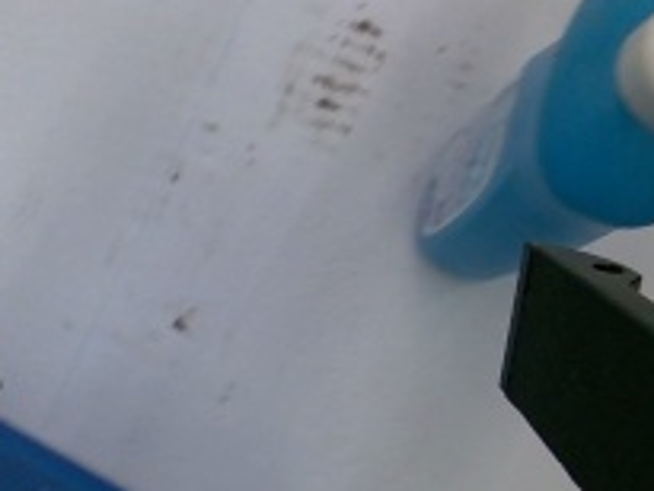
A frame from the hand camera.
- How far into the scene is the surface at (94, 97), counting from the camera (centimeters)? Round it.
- Around 35 centimeters.
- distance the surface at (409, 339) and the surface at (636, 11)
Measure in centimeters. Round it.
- 19 centimeters or so.
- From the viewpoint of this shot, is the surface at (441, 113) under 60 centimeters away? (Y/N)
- Y
